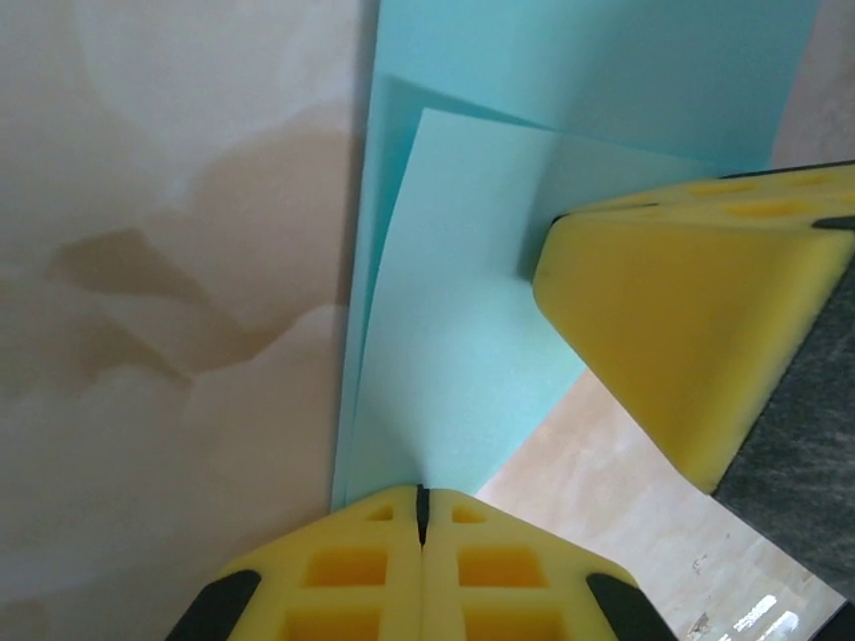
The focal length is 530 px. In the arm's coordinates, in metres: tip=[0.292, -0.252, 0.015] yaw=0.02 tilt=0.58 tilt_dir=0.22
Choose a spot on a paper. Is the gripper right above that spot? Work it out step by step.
Paper: pixel (468, 366)
Going straight down, the gripper lands at: (416, 509)
Offset right in the picture ≈ 0.010 m
Offset up in the picture ≈ 0.027 m
Picture right, in the arm's axes = (cos(yaw), sin(yaw)) = (cos(0.02), sin(0.02)) = (1.000, 0.020)
Picture up, in the arm's axes = (-sin(yaw), cos(yaw)) = (-0.020, 1.000)
Move = offset right · picture right + offset up · picture up = 0.010 · (1.000, 0.020) + 0.027 · (-0.020, 1.000) = (0.009, 0.027) m
Goal = tip + move = (0.292, -0.252) + (0.009, 0.027) = (0.301, -0.225) m
Distance to move = √(0.009² + 0.027²) = 0.028 m
Lined up (within 0.02 m)? 0.028 ≥ 0.02, so no
